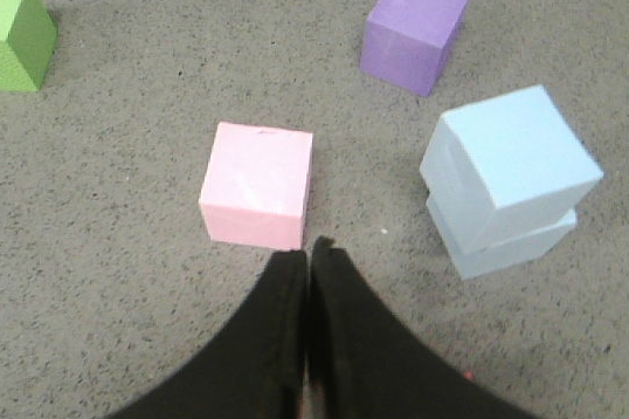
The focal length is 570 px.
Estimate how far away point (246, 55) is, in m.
0.472
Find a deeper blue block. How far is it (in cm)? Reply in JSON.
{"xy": [517, 245], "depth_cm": 34.3}
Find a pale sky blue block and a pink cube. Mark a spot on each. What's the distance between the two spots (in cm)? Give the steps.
Pale sky blue block: at (511, 159), depth ≈ 28.2 cm
Pink cube: at (257, 185), depth ≈ 34.3 cm
Gap in the image plane ≈ 13.1 cm
Depth gap = 34.3 − 28.2 = 6.1 cm
Straight-line distance = √(gap in the image plane² + depth gap²) = √(13.1² + 6.1²) = 14.5 cm
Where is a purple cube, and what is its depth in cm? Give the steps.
Position in the image: (412, 31)
Opposite edges: (368, 15), (450, 46)
Apparent size = √((450 − 368)² + (46 − 15)²) = 88 px
Real size ≈ 6.3 cm
Depth = focal length × real size ÷ apparent size = 570 × 6.3 ÷ 88 = 40.8 cm
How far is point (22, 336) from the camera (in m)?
0.355
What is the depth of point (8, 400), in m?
0.337
